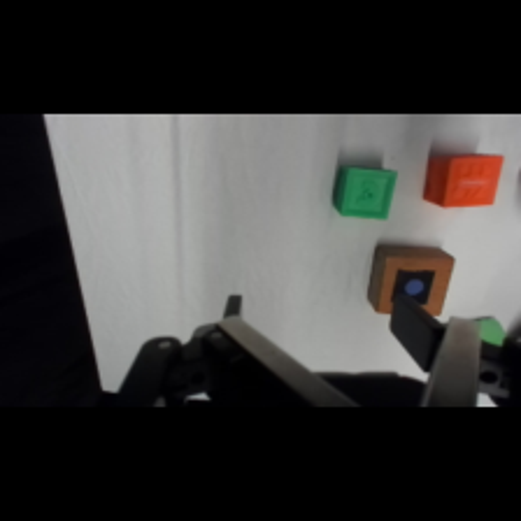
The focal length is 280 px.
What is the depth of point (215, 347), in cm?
10.0
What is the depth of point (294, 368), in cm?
8.3
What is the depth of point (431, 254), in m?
0.37
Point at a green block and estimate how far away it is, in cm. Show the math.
Position in the image: (366, 191)
Opposite edges: (359, 217), (367, 167)
Size in pixels = sqrt((367 - 359)^2 + (217 - 167)^2) = 51 px
True size: about 5.8 cm
Depth = focal length * true size / size in pixels = 280 * 5.8 / 51 = 31.8 cm
